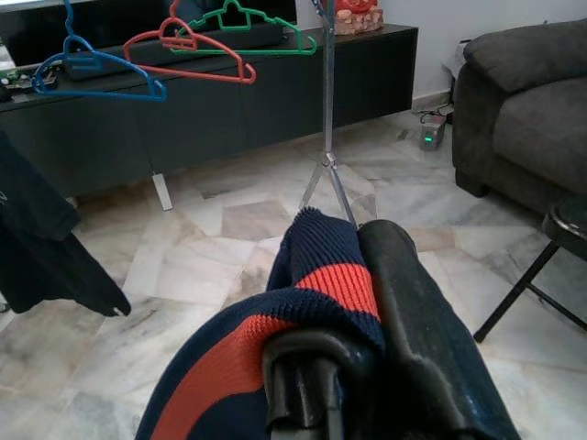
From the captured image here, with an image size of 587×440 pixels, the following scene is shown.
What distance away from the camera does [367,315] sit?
62mm

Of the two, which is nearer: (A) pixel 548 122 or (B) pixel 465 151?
(A) pixel 548 122

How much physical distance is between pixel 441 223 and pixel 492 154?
28.8 centimetres

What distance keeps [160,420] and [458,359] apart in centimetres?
6.7

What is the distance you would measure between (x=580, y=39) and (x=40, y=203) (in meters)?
1.52

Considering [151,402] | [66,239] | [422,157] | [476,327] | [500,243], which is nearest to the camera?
[151,402]

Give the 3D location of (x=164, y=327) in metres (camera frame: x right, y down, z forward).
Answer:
(-0.369, 0.320, 1.062)

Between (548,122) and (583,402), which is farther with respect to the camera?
(548,122)

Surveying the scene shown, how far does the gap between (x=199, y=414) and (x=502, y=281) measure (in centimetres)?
119.8

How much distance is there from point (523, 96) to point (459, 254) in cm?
51.5

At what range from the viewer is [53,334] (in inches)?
42.65

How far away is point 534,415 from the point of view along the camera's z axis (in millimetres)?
796

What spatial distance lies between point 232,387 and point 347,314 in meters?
0.03

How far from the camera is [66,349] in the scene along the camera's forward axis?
1.03m

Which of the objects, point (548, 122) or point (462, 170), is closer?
point (548, 122)

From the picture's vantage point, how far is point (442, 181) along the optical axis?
5.080 ft

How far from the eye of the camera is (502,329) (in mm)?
950

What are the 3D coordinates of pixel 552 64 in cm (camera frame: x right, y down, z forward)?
(78.2, -45.8, 110.6)

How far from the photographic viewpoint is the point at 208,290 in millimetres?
1167

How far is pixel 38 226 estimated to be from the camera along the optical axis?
2.272 ft

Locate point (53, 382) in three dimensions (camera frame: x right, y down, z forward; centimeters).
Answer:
(-61.8, 43.0, 95.5)

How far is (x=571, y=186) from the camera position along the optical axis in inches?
39.90

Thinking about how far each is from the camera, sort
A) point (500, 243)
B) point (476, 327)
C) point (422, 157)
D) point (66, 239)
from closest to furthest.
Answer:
point (66, 239) < point (476, 327) < point (500, 243) < point (422, 157)
